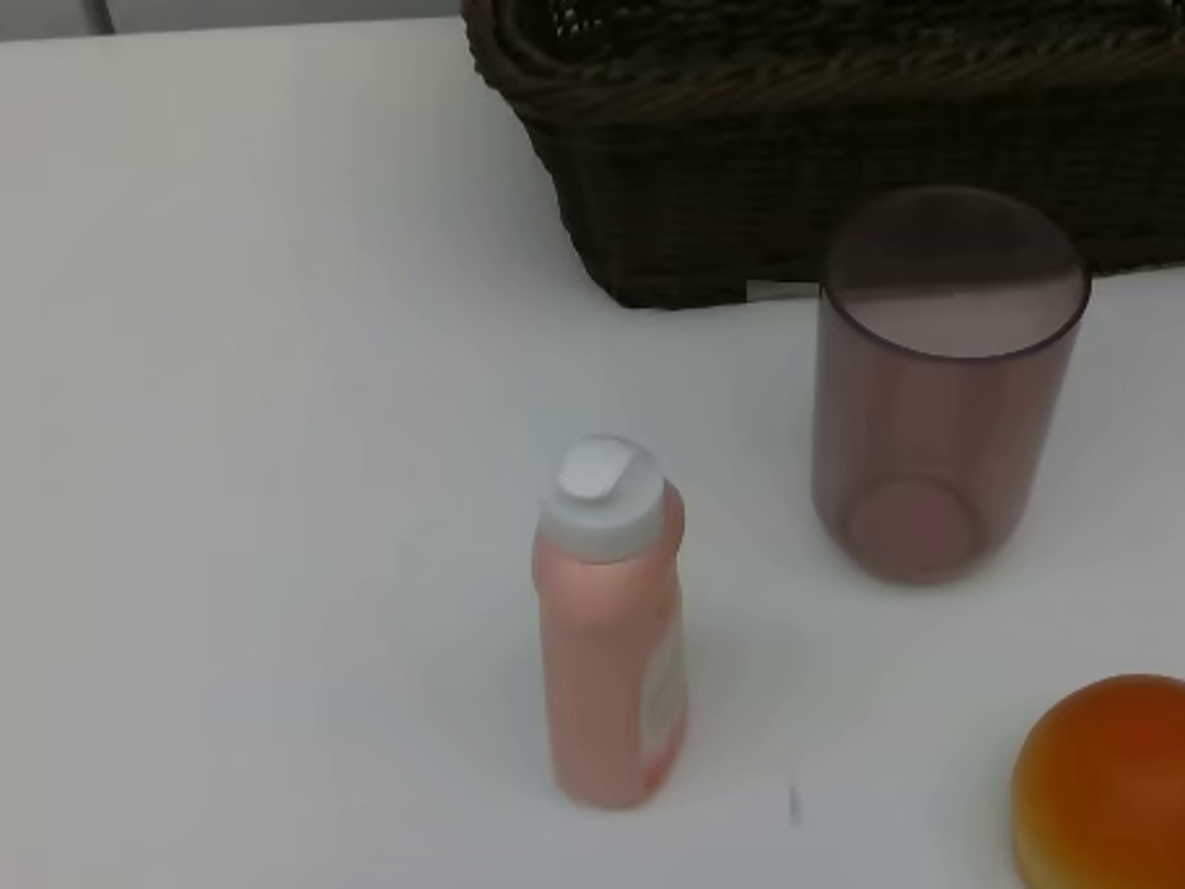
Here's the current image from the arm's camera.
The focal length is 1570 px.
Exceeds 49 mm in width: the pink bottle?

No

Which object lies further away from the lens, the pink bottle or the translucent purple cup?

The translucent purple cup

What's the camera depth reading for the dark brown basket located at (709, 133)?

About 463 mm

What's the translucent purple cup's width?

About 62 mm

